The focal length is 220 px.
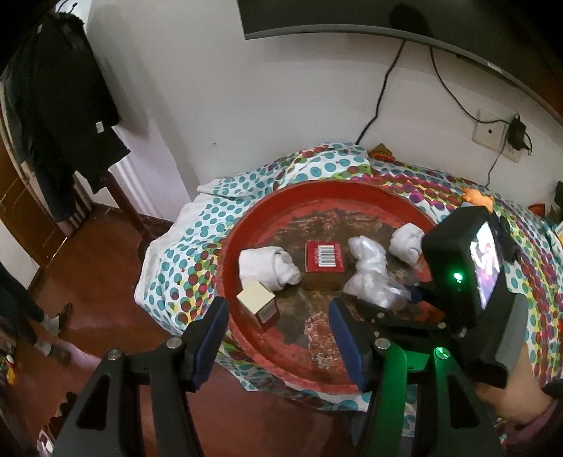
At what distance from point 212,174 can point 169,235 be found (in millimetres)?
308

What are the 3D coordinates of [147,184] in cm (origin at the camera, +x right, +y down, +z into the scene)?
(-71.5, -31.9, 99.9)

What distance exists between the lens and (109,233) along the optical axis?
4.595ft

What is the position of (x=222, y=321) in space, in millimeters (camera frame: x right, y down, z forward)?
(-28, 40, 101)

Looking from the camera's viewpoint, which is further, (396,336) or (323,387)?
(323,387)

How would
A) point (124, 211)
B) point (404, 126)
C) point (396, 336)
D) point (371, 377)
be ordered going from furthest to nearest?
1. point (124, 211)
2. point (404, 126)
3. point (396, 336)
4. point (371, 377)

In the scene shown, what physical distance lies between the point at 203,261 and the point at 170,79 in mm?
588

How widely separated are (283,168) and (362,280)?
1.207 feet

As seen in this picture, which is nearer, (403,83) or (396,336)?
(396,336)

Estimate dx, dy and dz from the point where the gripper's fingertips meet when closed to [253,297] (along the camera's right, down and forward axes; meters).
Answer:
(-0.023, 0.019, 0.075)

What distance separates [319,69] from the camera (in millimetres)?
360

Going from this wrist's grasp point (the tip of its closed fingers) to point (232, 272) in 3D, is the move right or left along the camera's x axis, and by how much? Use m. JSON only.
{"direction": "left", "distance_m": 0.059}

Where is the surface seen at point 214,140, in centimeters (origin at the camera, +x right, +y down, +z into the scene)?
(-20.5, -33.4, 62.7)

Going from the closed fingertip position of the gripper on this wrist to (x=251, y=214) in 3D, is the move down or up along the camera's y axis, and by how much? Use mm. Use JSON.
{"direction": "up", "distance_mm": 77}

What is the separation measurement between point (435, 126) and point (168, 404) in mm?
581

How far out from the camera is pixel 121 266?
45.01 inches

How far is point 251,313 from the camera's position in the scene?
0.201 m

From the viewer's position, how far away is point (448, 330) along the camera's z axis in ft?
0.330

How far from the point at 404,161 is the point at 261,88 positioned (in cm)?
40.4

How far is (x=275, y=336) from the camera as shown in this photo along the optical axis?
0.774ft

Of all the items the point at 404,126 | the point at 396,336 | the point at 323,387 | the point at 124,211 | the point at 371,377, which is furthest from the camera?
the point at 124,211

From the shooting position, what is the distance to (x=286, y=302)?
0.264 metres

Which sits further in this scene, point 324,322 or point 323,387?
point 324,322

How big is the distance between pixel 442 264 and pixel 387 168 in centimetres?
40.8

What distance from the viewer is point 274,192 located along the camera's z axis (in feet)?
1.143

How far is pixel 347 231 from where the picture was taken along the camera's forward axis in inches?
12.87

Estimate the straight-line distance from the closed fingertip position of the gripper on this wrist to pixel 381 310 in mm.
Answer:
115
